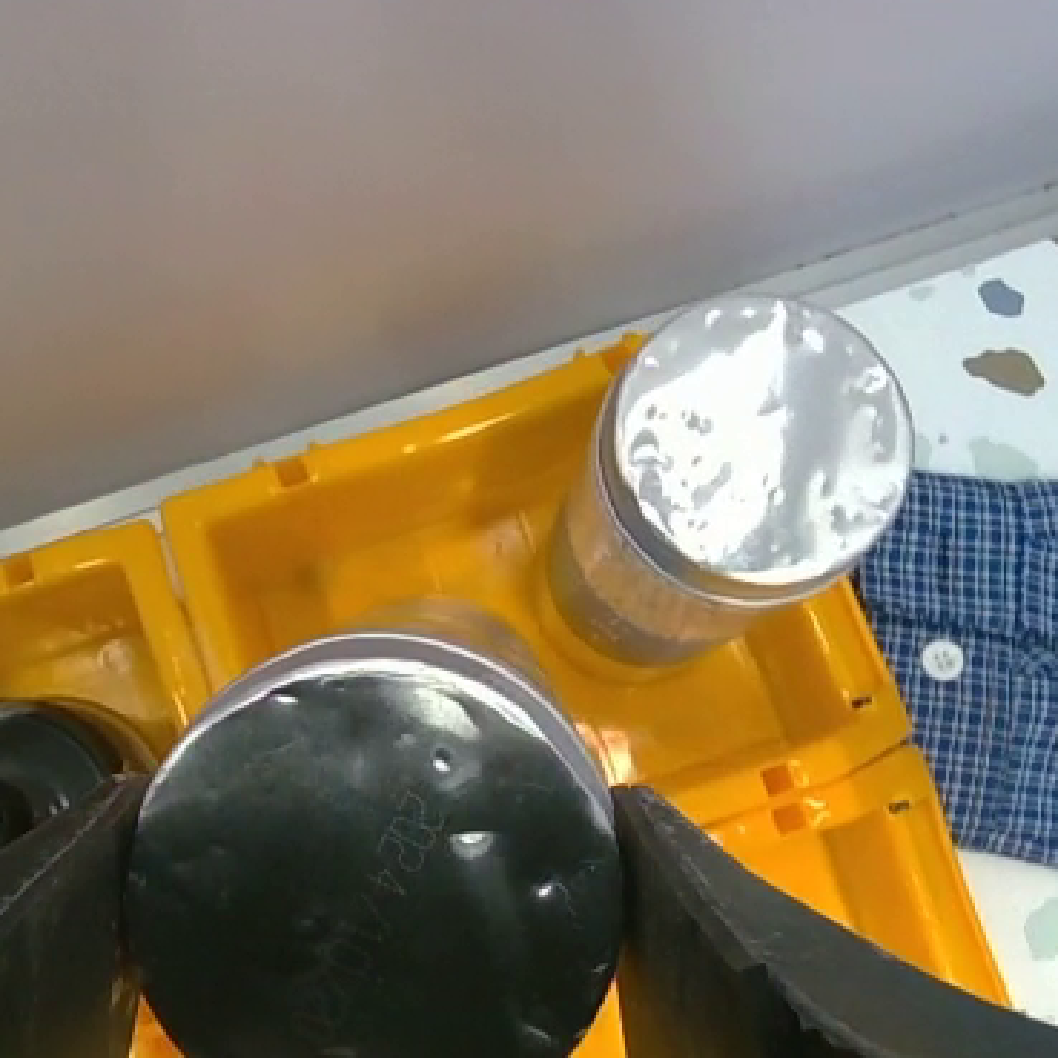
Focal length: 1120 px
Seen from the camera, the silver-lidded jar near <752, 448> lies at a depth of 21 cm.
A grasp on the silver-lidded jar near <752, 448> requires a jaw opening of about 5 cm.
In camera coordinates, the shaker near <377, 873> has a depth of 12 cm.
